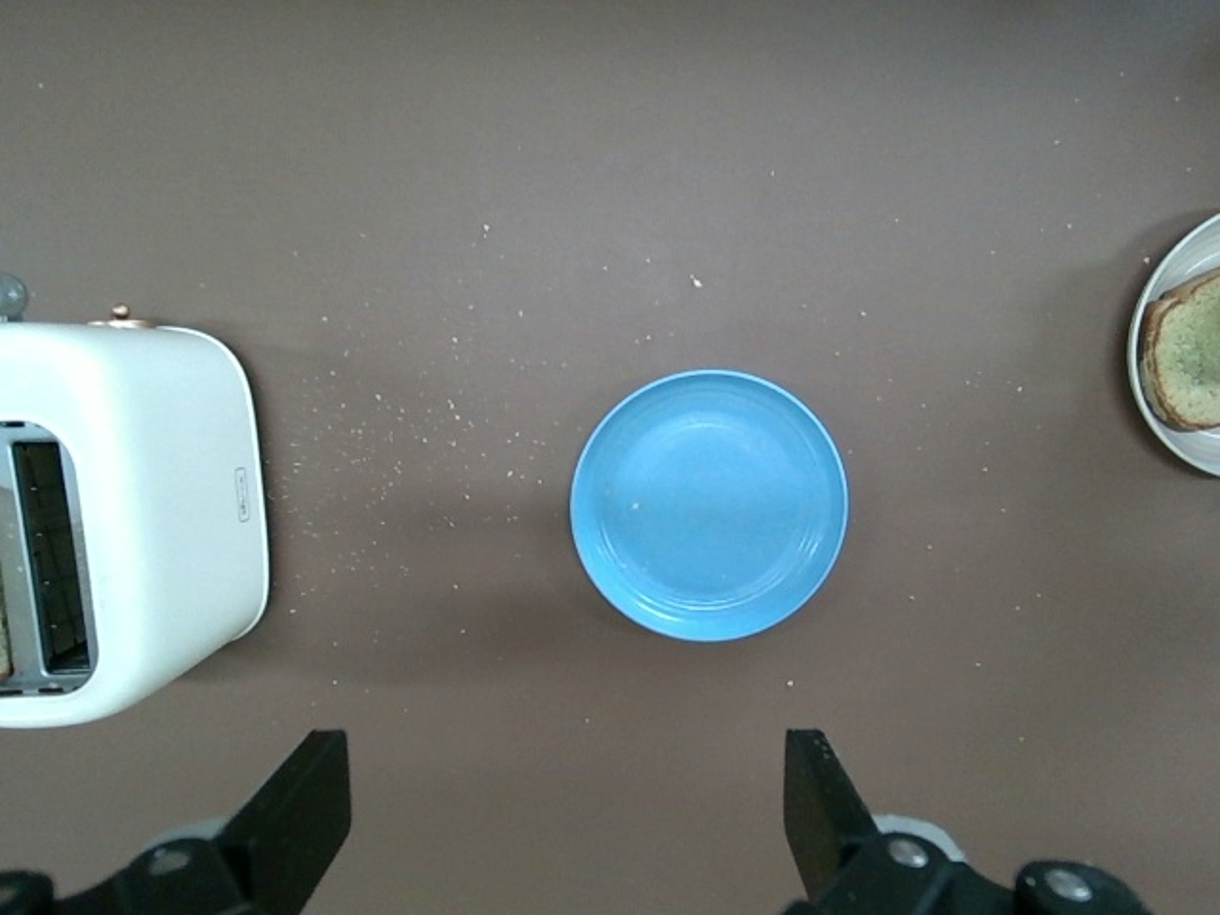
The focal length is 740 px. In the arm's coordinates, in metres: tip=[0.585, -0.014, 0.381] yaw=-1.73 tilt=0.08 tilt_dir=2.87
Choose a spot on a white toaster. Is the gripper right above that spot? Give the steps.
White toaster: pixel (155, 515)
Where the gripper would land: (606, 466)
Offset right in the image ≈ -0.250 m
Offset up in the image ≈ -0.001 m
Image right, in the arm's axes = (cos(yaw), sin(yaw)) = (cos(-1.73), sin(-1.73)) = (-0.159, -0.987)
Image up, in the arm's axes = (-sin(yaw), cos(yaw)) = (0.987, -0.159)
Move = offset right · image right + offset up · image up = -0.250 · (-0.159, -0.987) + (-0.001) · (0.987, -0.159) = (0.039, 0.247) m
Target = tip + move = (0.585, -0.014) + (0.039, 0.247) = (0.624, 0.233) m
Length of the move = √(0.039² + 0.247²) = 0.250 m
Lined up (within 0.02 m)? 0.250 ≥ 0.02, so no
